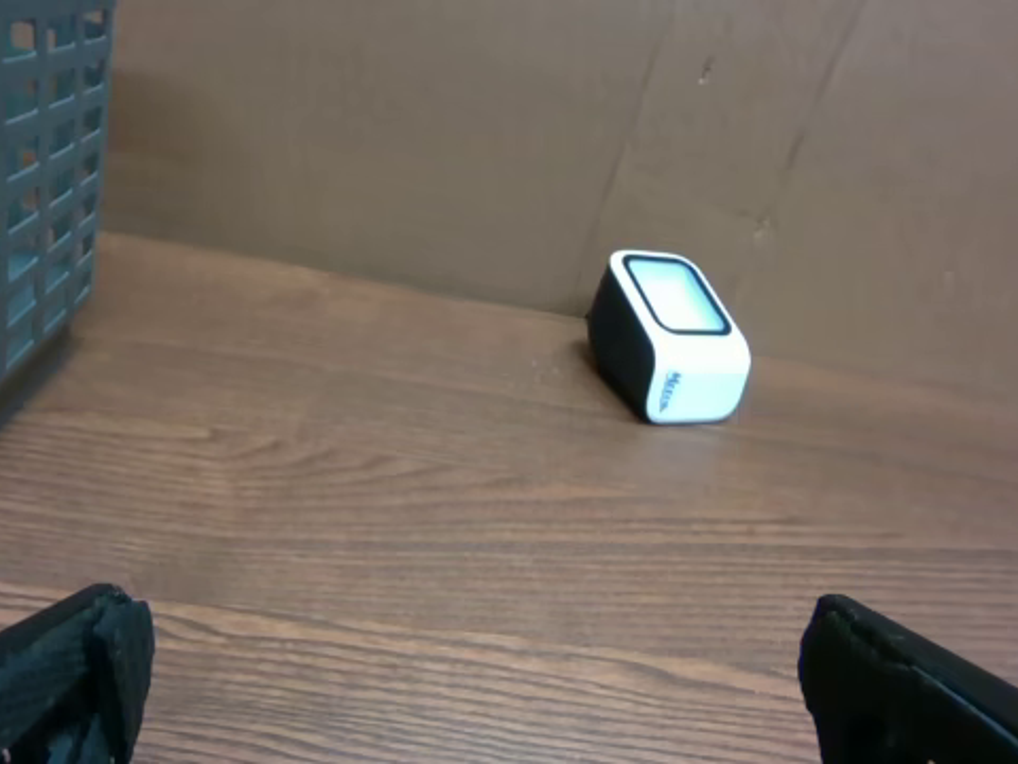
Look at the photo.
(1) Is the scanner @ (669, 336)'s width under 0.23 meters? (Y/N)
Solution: Y
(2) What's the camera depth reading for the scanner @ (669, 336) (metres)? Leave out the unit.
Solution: 0.485
